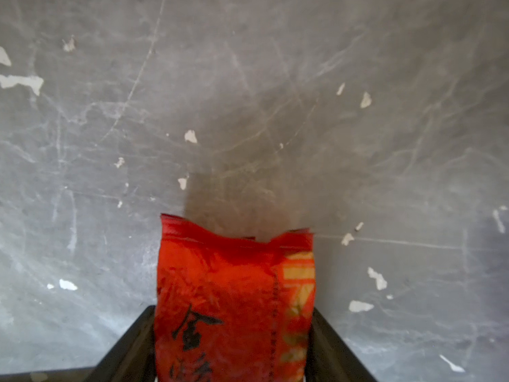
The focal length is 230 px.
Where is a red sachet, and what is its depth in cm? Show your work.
Position in the image: (236, 287)
Opposite edges: (157, 301), (312, 313)
Span in pixels = sqrt((312 - 157)**2 + (313 - 301)**2) = 155 px
Actual span ~ 5.2 cm
Depth = focal length * actual span / span in pixels = 230 * 5.2 / 155 = 7.7 cm
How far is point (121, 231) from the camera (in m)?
0.10
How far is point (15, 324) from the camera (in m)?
0.12
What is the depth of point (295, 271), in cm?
7.8
